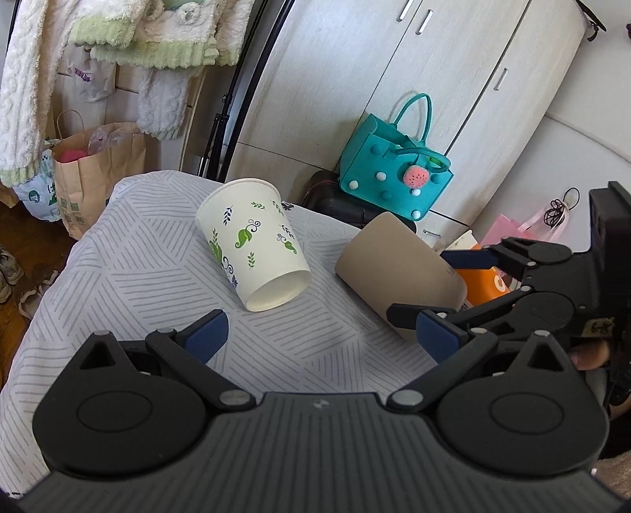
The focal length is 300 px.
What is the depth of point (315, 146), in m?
0.910
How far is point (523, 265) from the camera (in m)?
0.188
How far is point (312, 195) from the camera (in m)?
0.846
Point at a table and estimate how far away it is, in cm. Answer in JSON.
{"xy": [138, 276], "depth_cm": 18.3}
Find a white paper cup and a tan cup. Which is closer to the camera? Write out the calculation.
White paper cup: at (252, 243), depth ≈ 19.1 cm
Tan cup: at (398, 272), depth ≈ 23.1 cm
Comparison: 19.1 < 23.1
Closer: white paper cup
